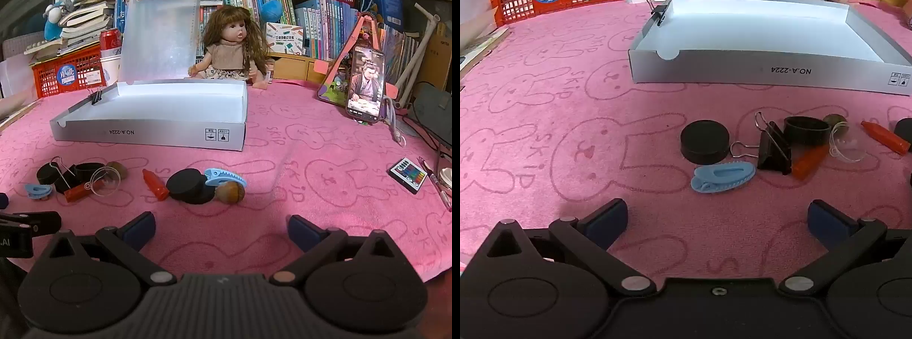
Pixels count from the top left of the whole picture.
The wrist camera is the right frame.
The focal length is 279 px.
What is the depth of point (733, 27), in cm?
36.7
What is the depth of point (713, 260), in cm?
13.6
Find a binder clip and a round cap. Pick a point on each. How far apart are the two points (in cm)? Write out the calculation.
Binder clip: pixel (773, 145), depth ≈ 17.8 cm
Round cap: pixel (704, 141), depth ≈ 18.6 cm
Gap across the image ≈ 4.4 cm
Depth gap = 18.6 - 17.8 = 0.8 cm
Straight-line distance = sqrt(gap across the image^2 + depth gap^2) = sqrt(4.4^2 + 0.8^2) = 4.5 cm
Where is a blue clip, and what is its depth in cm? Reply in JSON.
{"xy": [722, 177], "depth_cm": 16.5}
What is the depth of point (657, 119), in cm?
22.0
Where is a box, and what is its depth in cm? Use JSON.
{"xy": [773, 72], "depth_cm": 24.6}
